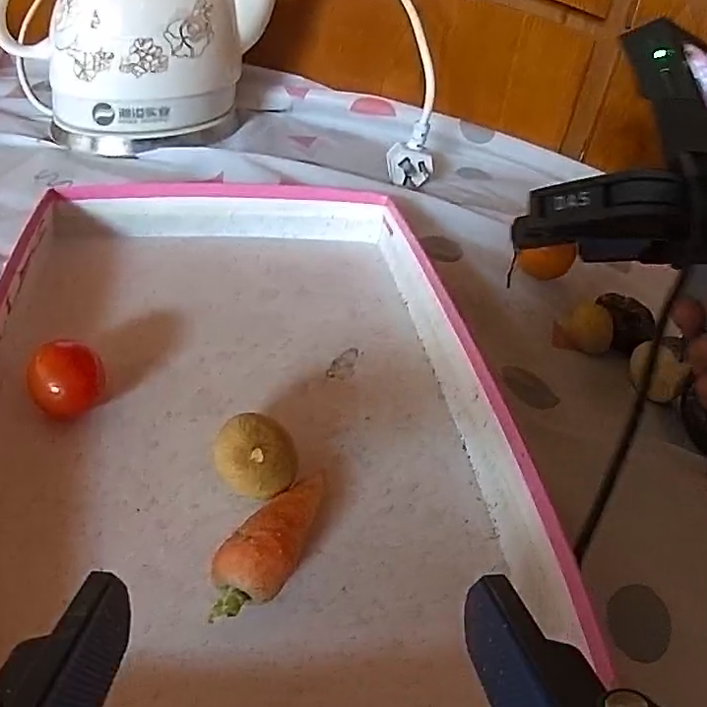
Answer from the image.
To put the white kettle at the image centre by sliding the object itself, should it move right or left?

Right

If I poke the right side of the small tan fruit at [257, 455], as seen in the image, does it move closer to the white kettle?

Yes

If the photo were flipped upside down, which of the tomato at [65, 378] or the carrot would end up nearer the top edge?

The carrot

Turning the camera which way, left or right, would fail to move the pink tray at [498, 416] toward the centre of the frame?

Left

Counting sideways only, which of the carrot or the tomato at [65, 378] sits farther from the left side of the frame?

The carrot

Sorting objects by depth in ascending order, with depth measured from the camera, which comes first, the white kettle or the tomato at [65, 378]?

The tomato

